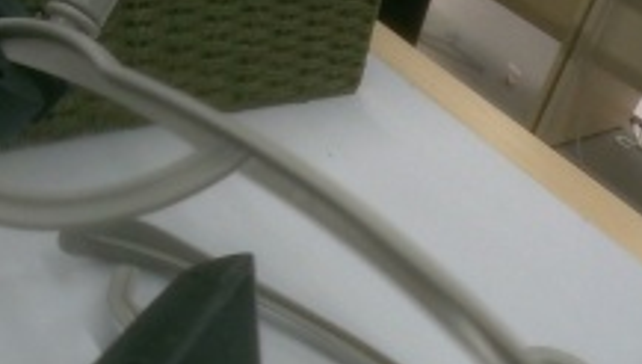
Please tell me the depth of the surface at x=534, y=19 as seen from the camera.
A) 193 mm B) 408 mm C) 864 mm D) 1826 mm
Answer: D)
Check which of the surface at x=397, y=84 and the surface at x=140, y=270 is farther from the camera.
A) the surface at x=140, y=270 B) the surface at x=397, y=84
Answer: B)
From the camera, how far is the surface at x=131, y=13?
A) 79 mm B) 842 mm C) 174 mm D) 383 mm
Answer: D)
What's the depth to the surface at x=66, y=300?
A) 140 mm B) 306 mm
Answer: B)
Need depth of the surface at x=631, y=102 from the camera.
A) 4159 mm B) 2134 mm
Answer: B)
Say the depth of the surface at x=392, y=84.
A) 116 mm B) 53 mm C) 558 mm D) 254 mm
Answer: C)
